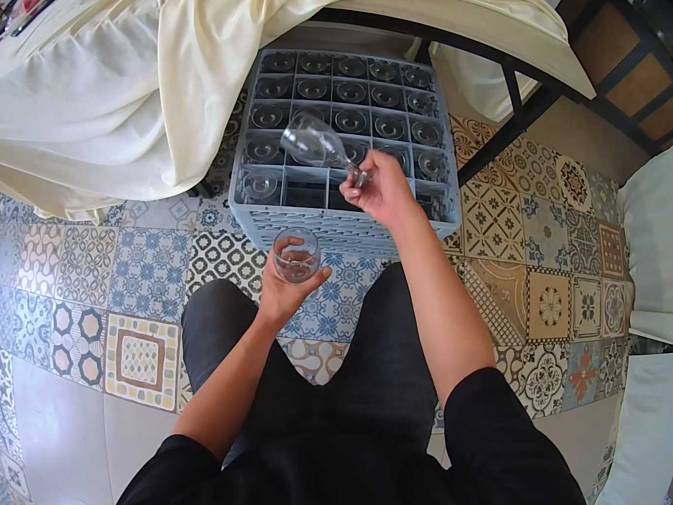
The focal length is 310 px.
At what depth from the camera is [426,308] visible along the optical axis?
0.42m

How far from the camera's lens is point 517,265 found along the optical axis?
1.02m

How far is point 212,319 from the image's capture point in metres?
0.51

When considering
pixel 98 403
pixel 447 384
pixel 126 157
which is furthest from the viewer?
pixel 98 403

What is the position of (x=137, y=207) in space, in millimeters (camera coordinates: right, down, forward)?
(-701, -171, 907)

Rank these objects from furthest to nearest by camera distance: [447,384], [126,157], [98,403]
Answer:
[98,403] > [126,157] > [447,384]

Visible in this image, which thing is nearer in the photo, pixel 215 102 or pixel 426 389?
pixel 215 102

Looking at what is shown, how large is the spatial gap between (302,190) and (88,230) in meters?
0.84

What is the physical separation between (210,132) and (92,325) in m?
0.85

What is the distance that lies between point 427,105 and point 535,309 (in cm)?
84.3

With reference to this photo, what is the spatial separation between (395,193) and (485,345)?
255 millimetres

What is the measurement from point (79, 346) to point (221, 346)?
784 mm

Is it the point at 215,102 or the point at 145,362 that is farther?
the point at 145,362

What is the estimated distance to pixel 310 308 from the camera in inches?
35.11

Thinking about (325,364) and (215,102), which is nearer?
(215,102)

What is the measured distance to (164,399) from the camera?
2.544 ft

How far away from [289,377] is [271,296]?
0.17 metres

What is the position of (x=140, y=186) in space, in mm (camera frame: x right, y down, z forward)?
(-572, -204, 748)

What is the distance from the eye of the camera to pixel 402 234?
445mm

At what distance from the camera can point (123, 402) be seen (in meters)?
0.74

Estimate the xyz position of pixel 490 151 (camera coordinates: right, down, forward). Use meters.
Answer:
(0.386, -0.249, 0.653)

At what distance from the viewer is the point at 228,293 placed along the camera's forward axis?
520 mm

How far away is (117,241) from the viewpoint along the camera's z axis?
2.818 ft
